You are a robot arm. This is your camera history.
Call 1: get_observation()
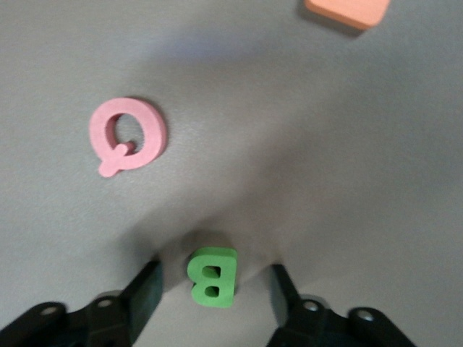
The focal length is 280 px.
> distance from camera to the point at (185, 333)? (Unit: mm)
161 mm
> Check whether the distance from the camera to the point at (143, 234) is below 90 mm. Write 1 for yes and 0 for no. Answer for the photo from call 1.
0
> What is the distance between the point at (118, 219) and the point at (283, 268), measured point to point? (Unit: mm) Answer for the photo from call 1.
90 mm
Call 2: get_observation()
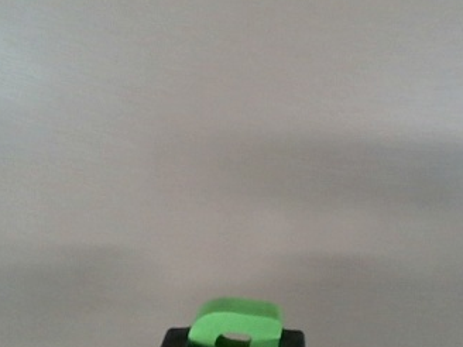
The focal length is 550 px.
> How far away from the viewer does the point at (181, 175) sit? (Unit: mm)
246 mm
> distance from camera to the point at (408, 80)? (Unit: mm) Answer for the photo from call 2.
247 mm
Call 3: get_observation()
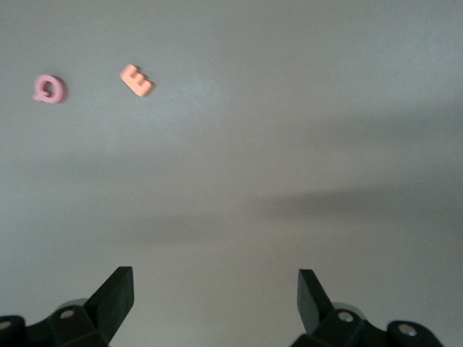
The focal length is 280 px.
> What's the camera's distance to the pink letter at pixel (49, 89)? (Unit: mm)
331 mm
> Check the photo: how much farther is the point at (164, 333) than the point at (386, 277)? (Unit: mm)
66 mm
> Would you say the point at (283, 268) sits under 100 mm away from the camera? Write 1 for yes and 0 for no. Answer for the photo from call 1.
0
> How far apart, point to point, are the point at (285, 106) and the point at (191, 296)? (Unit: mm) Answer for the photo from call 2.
97 mm
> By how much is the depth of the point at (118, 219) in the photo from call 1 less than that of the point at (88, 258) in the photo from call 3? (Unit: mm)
237 mm
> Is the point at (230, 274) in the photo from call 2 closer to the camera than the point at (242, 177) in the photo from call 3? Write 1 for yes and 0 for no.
1
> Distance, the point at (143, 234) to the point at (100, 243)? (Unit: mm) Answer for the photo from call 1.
24 mm
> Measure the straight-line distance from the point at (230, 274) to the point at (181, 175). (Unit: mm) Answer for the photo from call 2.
51 mm
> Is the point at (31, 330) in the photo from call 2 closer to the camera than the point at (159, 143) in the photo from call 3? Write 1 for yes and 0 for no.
1
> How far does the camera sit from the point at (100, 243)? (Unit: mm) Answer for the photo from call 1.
147 mm
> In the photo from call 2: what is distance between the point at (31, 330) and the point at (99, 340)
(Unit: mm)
30 mm
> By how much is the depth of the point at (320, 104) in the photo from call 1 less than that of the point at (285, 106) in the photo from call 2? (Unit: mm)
118 mm
